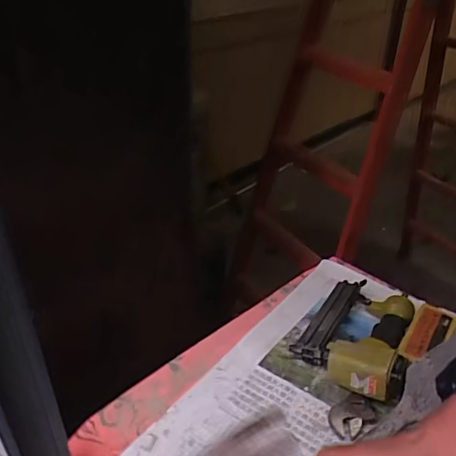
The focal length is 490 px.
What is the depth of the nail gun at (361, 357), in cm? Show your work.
Edge pixels: (289, 346), (402, 388)
Actual size ~ 19.6 cm
Size in pixels = sqrt((402 - 289)**2 + (388 - 346)**2) = 121 px
Depth = focal length * actual size / size in pixels = 490 * 19.6 / 121 = 79.4 cm
